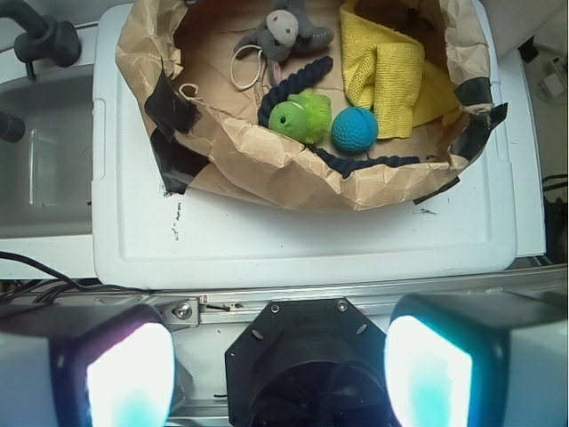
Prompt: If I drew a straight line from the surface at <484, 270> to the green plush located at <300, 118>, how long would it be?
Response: 9.3 inches

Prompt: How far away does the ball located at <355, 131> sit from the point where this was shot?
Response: 9.9 inches

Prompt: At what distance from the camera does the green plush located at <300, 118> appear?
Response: 9.7 inches

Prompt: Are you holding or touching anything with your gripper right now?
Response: No, there is nothing between my gripper's fingers, and they don't appear to be touching anything.

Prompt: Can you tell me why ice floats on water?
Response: Ice floats because water expands as it freezes, which makes ice less dense than liquid water.

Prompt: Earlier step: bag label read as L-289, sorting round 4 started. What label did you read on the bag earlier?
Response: L-289

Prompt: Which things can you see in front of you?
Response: I can see a brown paper bag with a grey plush toy, a green toy, a blue ball, a dark rope and a yellow cloth in it, on a white plastic lid beside a grey sink.

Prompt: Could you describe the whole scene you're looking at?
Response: I'm looking down at an open brown paper bag with black tape on it, resting on a white plastic lid. A few soft toys, a ball, a rope and a yellow cloth are inside it. A grey sink with a dark tap is off to the left, and two brightly glowing parts are at the bottom of my view.

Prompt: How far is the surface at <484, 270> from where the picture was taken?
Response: 11.1 inches

